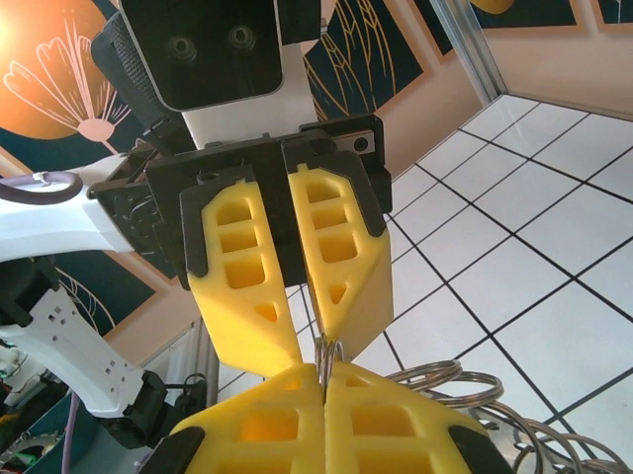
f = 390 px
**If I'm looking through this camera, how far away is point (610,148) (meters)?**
0.470 m

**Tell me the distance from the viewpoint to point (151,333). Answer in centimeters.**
88.0 cm

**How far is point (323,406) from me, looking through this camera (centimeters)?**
7.0 cm

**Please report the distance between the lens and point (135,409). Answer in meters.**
0.521 m

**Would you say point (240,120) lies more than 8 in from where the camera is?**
no

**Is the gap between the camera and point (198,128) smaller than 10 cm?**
no

